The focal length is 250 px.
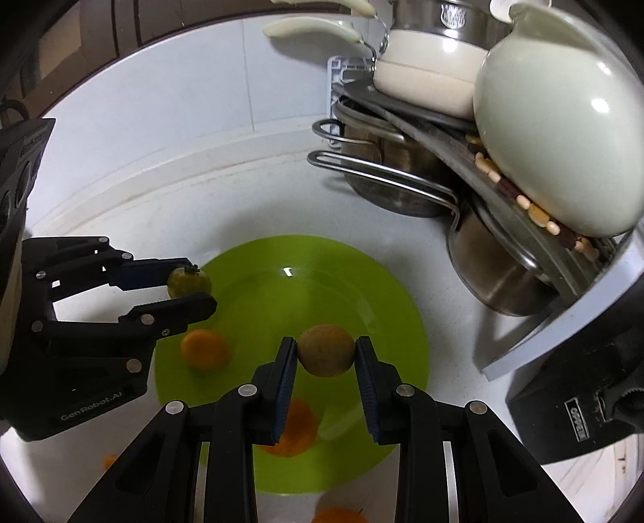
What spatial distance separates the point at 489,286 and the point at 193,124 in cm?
44.8

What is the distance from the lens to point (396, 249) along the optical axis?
0.259 m

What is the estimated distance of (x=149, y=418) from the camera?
147 millimetres

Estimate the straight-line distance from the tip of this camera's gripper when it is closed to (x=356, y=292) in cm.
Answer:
9.1

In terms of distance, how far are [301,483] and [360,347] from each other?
0.109m

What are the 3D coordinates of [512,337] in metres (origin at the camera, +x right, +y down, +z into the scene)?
(0.192, 0.062, 0.196)

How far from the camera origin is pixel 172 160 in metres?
0.312

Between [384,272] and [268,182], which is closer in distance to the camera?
[384,272]

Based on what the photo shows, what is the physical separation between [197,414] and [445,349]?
7.79 inches

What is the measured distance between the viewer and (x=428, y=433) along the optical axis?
5.3cm

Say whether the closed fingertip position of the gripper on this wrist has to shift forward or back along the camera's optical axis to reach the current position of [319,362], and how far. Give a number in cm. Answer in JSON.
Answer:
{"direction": "back", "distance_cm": 2.5}

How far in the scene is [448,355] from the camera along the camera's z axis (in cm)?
19.1

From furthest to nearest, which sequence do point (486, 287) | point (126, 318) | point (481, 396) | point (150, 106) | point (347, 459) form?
point (150, 106)
point (486, 287)
point (481, 396)
point (347, 459)
point (126, 318)

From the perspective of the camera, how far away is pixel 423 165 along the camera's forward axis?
0.224 m

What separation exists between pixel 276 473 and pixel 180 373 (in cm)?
10.6

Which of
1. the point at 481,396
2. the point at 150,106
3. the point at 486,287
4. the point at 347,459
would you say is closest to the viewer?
the point at 347,459

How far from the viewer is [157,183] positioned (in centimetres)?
32.8

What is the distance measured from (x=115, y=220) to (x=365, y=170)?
0.396 meters

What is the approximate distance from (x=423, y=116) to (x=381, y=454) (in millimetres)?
270

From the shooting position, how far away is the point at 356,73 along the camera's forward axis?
26.7 centimetres

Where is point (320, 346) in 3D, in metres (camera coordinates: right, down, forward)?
(-0.002, 0.031, 0.105)

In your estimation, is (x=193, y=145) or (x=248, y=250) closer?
(x=248, y=250)

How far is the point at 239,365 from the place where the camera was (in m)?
0.179

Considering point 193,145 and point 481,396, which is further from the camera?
point 193,145

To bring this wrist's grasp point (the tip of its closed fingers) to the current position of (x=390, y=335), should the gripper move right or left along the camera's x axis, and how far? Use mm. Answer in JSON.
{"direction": "right", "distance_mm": 50}

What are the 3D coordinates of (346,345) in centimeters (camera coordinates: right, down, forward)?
(0.9, 3.1, 10.8)

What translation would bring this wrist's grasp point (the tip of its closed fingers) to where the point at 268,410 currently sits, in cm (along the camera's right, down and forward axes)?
(-1.9, 0.6, -6.1)
